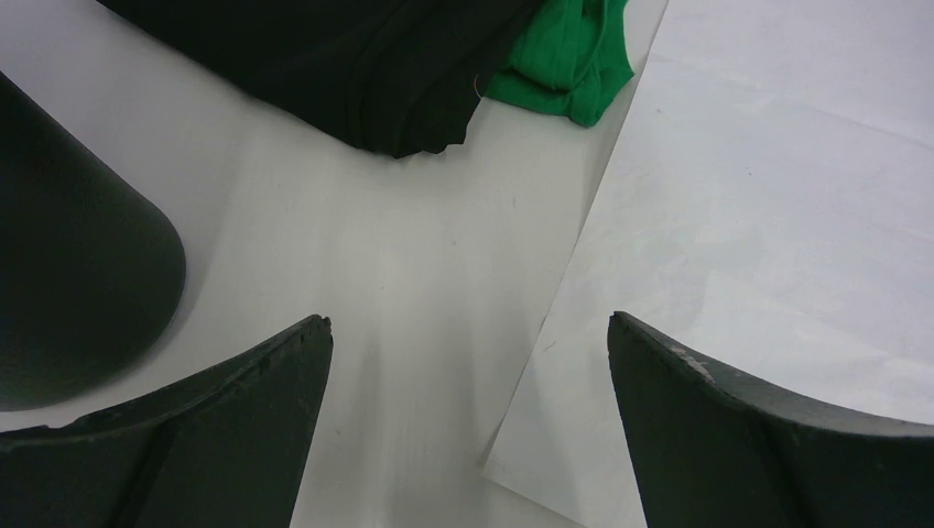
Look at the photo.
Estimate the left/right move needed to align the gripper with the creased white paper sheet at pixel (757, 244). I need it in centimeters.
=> My estimate is 13.7 centimeters right.
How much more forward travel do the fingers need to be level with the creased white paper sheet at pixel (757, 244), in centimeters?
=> I'd say 7.0 centimeters.
